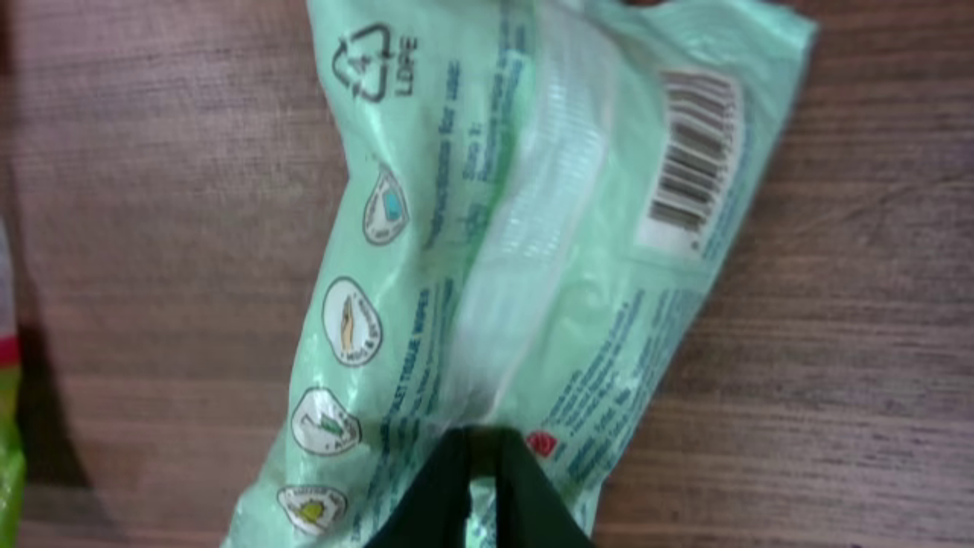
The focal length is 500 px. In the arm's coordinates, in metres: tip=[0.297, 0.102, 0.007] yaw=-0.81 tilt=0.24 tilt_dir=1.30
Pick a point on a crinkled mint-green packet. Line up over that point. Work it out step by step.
Crinkled mint-green packet: pixel (559, 127)
Where the gripper would land: (481, 453)
Gap right in the picture ~ 0.012 m
Gap up in the picture ~ 0.060 m
Picture right, in the arm's axes = (cos(yaw), sin(yaw)) = (cos(-0.81), sin(-0.81)) = (0.689, -0.724)
Picture up, in the arm's axes = (-sin(yaw), cos(yaw)) = (0.724, 0.689)
Move = gap right * picture right + gap up * picture up = 0.012 * (0.689, -0.724) + 0.060 * (0.724, 0.689) = (0.052, 0.033) m
Target = tip + move = (0.297, 0.102) + (0.052, 0.033) = (0.349, 0.135) m
Distance to move = sqrt(0.052**2 + 0.033**2) = 0.062 m
Lined up already (within 0.02 m)? 0.062 >= 0.02, so no
